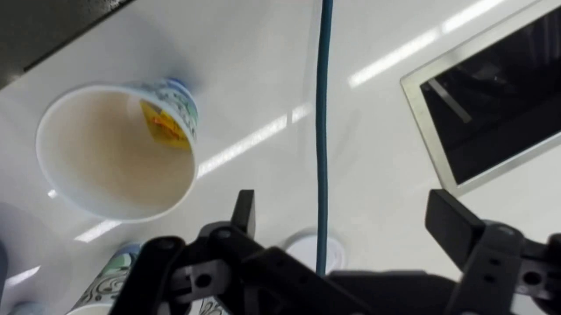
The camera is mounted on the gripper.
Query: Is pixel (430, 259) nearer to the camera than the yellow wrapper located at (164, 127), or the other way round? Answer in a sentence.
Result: In this photo, of the yellow wrapper located at (164, 127) and pixel (430, 259), the one closer to the camera is the yellow wrapper located at (164, 127).
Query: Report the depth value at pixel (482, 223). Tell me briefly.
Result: Along the camera's viewing axis, pixel (482, 223) is 12.5 cm out.
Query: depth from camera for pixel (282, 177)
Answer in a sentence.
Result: Relative to the camera, pixel (282, 177) sits at a depth of 38.8 cm.
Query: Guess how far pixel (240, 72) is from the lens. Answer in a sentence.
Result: From the viewpoint of this photo, pixel (240, 72) is 33.5 cm away.
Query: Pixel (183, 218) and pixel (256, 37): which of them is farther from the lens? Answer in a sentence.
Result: Of pixel (183, 218) and pixel (256, 37), the one farther from the camera is pixel (183, 218).
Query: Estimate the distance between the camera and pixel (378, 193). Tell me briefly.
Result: Pixel (378, 193) lies at roughly 41.3 cm from the camera.
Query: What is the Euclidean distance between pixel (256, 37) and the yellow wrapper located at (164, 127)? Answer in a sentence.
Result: Pixel (256, 37) and the yellow wrapper located at (164, 127) sit about 13.0 cm from each other.
